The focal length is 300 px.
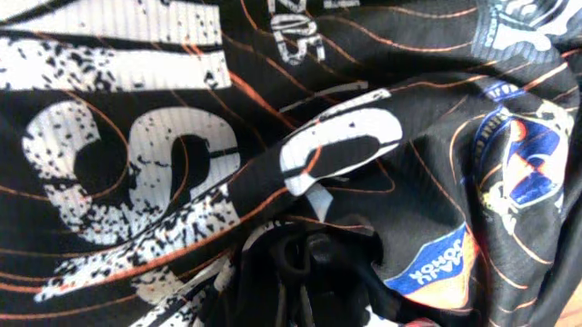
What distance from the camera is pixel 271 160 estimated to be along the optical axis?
0.07 metres

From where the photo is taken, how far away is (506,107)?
3.20 inches

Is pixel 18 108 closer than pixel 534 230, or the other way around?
pixel 18 108

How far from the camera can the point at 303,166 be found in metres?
0.07

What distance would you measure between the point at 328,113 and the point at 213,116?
0.03 metres

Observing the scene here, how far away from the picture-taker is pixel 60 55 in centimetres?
6.5

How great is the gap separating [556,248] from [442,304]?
41 mm

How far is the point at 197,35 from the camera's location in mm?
77

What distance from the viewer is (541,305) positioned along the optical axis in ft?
0.34

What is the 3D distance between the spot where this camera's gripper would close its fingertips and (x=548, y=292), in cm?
9.3

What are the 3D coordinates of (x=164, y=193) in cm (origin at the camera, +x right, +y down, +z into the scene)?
(-3.6, 0.8, 8.2)

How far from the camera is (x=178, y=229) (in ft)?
0.23

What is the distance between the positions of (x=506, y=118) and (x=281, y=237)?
0.231ft

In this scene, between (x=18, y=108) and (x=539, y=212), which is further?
(x=539, y=212)

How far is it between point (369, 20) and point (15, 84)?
0.283ft

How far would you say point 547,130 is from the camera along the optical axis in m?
0.08

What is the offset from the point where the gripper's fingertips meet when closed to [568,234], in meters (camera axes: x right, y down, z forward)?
(0.096, -0.009, 0.005)

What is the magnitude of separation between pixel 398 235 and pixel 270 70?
5.8 centimetres

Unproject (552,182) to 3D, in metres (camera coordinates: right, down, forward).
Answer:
(0.074, 0.005, 0.083)

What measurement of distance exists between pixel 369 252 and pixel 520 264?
0.05 meters

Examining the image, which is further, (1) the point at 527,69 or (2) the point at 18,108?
(1) the point at 527,69

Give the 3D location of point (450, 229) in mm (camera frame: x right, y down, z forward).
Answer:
(45, 19, 84)

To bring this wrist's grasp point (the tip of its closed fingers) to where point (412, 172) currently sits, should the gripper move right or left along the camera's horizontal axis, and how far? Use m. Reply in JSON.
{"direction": "right", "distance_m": 0.035}

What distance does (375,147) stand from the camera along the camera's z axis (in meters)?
0.07
